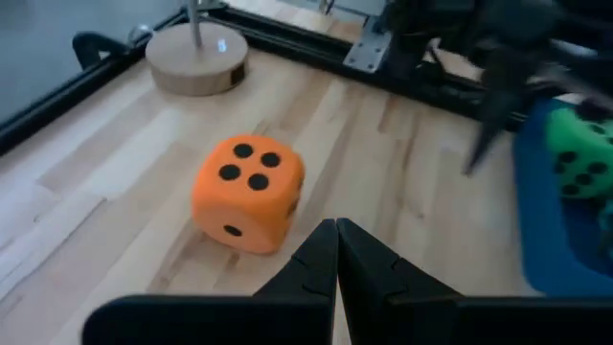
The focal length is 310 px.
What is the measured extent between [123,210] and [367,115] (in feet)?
1.048

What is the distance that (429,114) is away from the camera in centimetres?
45.4

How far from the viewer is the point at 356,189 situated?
0.354 metres

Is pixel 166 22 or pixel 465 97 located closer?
pixel 465 97

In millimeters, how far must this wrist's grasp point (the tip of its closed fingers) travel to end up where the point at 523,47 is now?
158

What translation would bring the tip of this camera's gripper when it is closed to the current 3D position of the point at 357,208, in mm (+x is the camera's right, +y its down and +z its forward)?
(43, 17, 229)

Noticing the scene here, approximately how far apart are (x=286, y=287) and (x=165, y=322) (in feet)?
0.092

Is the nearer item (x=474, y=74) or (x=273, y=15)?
(x=474, y=74)

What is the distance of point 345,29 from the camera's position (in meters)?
0.568

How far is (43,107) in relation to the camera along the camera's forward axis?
352 mm

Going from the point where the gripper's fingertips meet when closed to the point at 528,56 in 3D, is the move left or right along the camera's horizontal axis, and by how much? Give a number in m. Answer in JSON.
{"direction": "right", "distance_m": 0.114}

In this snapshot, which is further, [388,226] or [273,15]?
[273,15]

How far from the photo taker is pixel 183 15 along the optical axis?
1.690 ft

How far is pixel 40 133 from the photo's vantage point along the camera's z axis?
13.83 inches

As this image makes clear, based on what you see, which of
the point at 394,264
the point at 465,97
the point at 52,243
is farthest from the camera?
the point at 465,97

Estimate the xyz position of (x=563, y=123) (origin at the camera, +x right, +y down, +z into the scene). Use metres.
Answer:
(0.289, -0.059, 0.348)

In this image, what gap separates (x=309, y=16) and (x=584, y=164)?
485 mm

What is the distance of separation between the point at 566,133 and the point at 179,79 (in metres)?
0.465

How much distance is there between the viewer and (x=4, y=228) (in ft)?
0.920

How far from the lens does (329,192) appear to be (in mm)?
348

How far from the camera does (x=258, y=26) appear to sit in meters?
0.536

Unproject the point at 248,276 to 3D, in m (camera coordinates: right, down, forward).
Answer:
(-0.055, 0.091, 0.280)

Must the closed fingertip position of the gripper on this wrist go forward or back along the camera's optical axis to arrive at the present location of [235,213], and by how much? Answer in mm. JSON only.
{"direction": "forward", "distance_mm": 131}

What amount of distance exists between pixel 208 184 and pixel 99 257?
0.432ft

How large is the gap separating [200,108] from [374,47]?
0.961ft

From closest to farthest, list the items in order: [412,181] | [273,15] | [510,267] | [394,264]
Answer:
1. [394,264]
2. [510,267]
3. [412,181]
4. [273,15]

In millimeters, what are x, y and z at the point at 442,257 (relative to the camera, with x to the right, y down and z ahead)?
(135, 83, 314)
